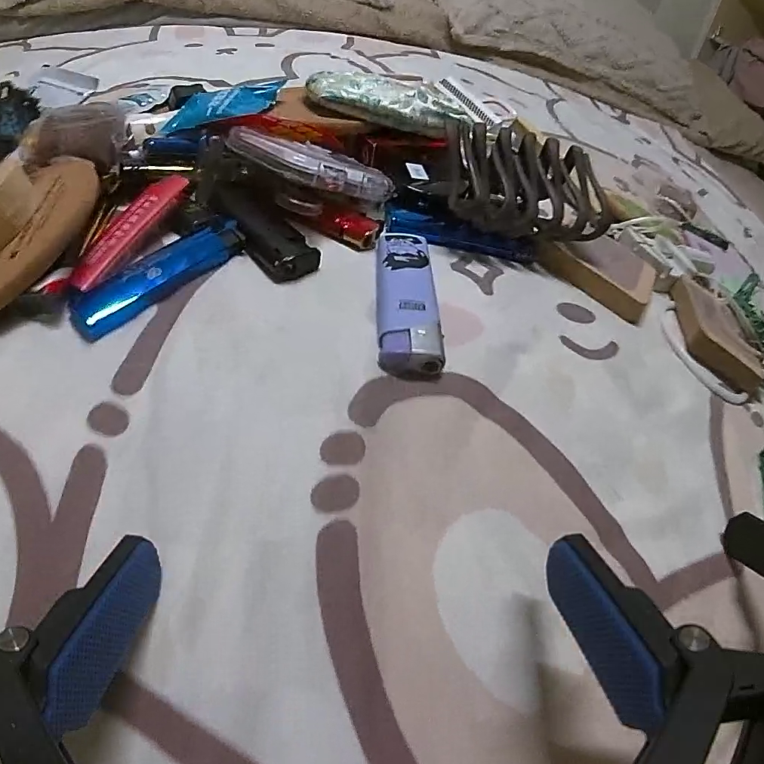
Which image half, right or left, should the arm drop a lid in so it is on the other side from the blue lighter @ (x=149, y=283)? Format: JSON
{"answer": "right"}

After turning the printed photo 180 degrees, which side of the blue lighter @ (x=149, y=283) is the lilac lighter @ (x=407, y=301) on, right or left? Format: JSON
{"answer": "left"}

